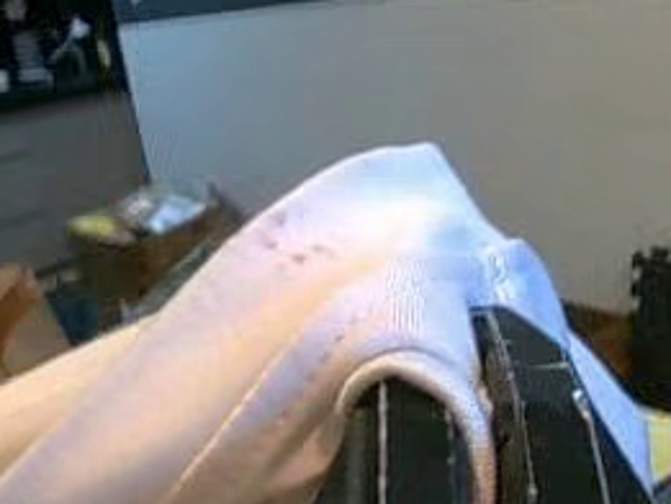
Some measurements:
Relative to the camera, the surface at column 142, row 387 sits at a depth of 0.108 m.
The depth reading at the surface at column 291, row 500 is 0.099 m.
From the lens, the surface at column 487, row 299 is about 0.105 m away.
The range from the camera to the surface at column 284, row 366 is 0.098 m.
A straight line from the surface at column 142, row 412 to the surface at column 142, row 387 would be 0.003 m long.
